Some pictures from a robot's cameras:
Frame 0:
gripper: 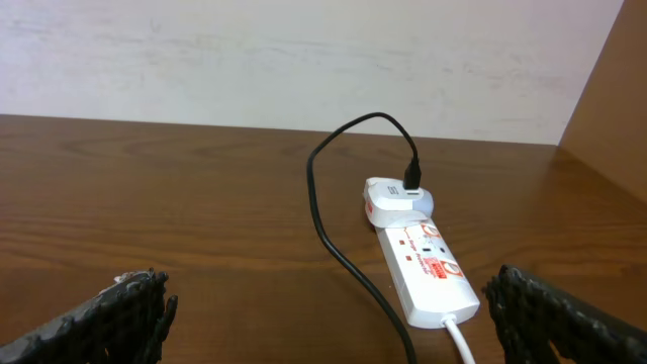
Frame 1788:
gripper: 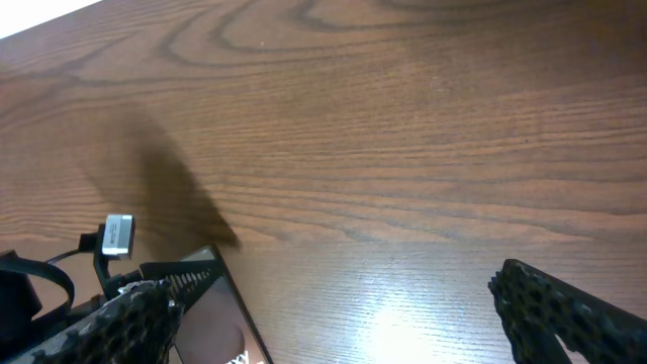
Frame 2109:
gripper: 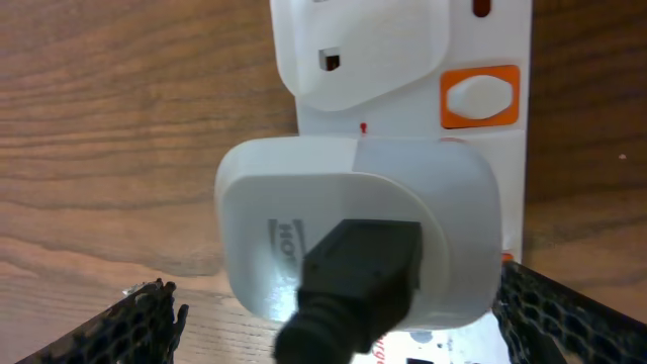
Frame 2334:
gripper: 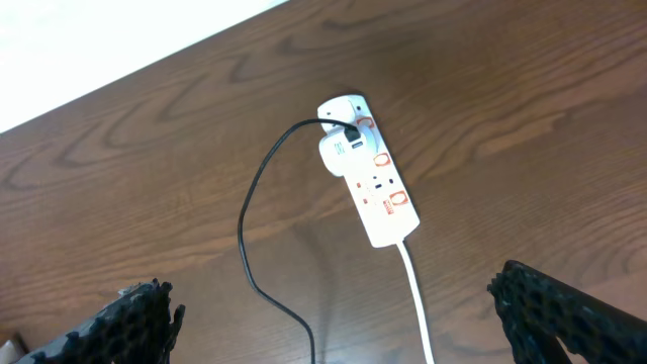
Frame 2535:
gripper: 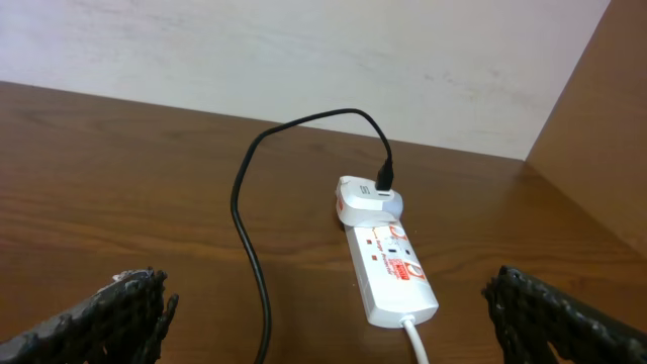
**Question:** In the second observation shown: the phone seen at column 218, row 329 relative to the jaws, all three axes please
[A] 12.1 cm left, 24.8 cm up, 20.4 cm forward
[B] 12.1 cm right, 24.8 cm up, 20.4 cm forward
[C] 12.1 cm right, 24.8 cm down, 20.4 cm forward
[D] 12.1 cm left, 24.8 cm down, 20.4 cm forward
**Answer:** D

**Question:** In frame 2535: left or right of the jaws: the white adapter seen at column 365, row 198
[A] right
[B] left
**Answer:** A

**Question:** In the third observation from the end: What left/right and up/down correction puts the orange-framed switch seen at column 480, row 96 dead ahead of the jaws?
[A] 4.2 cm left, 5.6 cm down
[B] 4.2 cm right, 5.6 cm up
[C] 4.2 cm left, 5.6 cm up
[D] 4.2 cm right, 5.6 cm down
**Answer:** B

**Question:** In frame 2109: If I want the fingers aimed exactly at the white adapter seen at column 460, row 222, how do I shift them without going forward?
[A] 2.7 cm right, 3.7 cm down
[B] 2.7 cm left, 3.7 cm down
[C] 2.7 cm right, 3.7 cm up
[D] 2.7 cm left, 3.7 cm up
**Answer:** C

